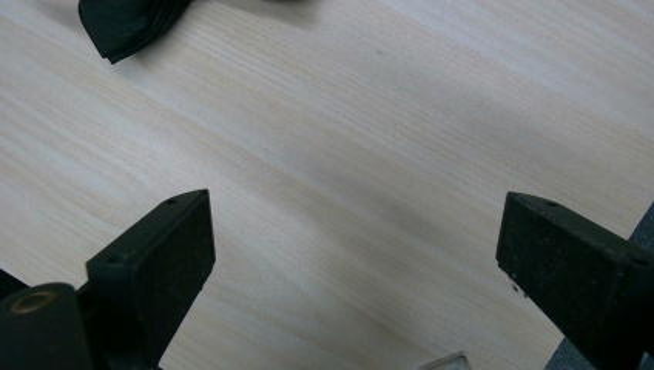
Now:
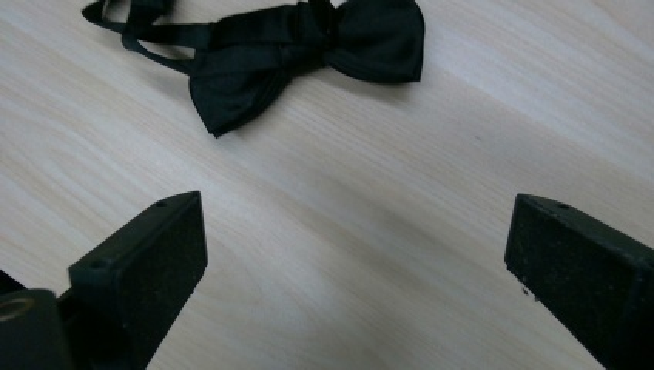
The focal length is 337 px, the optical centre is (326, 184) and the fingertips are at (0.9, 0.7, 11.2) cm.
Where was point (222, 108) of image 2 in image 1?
[112, 30]
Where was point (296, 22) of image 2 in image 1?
out of view
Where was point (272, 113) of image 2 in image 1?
[172, 38]
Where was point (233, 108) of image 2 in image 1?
[125, 30]
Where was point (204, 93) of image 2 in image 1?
[94, 17]
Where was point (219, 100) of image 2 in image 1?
[110, 23]
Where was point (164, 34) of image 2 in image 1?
out of view
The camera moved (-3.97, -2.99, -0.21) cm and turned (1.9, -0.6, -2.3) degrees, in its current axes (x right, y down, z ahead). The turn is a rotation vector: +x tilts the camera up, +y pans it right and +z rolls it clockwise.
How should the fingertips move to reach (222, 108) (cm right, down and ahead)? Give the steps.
Same point in image 1: (112, 30)
Lens distortion: small
Corrected for the turn = (112, 30) rotated by (-1.9, 0.6, 2.3) degrees = (126, 36)
Parallax in x = 126 - 222 = -96 px
Pixels from centre = 126 - 326 = -200 px
Depth = (focal length * move right - pixels from centre * move ahead) / parallax = (337 * (-3.97) - (-200) * (-0.21)) / (-96) = (-1337.89 - 42) / (-96) = -1379.89 / (-96) = 14.4 cm
Right of the camera = (x - centre x) * depth / focal length = (222 - 326) * 14.4 / 337 = -4.4 cm
Down from the camera = (y - centre y) * depth / focal length = (108 - 184) * 14.4 / 337 = -3.2 cm
From the fingertips = (right, down, depth) - fingertips = (-4.4, -3.2, 14.4) - (0.9, 0.7, 11.2) = (-5.3, -3.9, 3.2) cm
Would closing now pinch that exact spot? no
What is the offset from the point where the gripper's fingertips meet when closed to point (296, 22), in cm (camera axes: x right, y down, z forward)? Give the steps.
Same point in image 1: out of view, so can't triangulate
Depth ~ 14.4 cm
Right of the camera = (x - centre x) * depth / focal length = (296 - 326) * 14.4 / 337 = -1.3 cm
Down from the camera = (y - centre y) * depth / focal length = (22 - 184) * 14.4 / 337 = -6.9 cm
From the fingertips = (right, down, depth) - fingertips = (-1.3, -6.9, 14.4) - (0.9, 0.7, 11.2) = (-2.2, -7.6, 3.2) cm
Would closing now pinch that exact spot? no
